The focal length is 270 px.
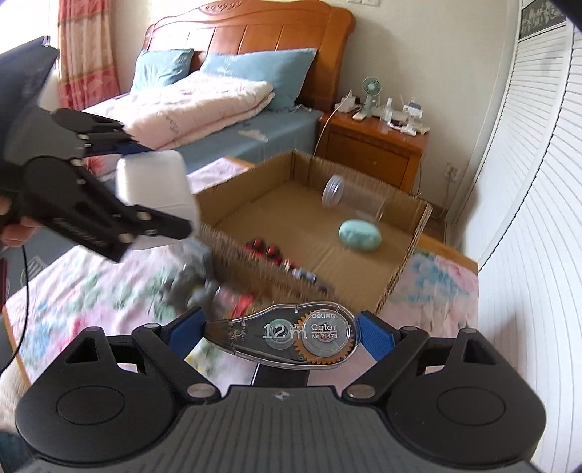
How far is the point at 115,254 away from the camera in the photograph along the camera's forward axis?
132 mm

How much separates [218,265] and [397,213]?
27.3 centimetres

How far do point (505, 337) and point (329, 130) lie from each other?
102.7 cm

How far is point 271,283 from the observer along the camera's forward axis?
25.2cm

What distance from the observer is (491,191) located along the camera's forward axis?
828 millimetres

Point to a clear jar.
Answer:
(353, 198)

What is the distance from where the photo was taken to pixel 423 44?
902 millimetres

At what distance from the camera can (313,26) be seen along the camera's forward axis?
102.3cm

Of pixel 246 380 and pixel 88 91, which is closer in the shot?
pixel 246 380

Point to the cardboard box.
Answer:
(396, 271)

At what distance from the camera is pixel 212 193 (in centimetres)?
34.1

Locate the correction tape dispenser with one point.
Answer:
(291,337)

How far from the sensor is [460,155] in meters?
1.143

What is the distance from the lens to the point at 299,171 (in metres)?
0.455

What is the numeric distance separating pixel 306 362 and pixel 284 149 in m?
0.972

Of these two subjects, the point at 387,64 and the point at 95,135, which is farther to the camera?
the point at 387,64

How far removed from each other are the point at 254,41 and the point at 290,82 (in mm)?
456

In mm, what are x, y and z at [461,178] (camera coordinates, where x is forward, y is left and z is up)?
(1206, -980, 391)

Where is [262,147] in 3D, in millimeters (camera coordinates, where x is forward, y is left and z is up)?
(873, 64, 347)

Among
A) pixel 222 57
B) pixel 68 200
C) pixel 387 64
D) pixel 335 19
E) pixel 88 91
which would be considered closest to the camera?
pixel 68 200
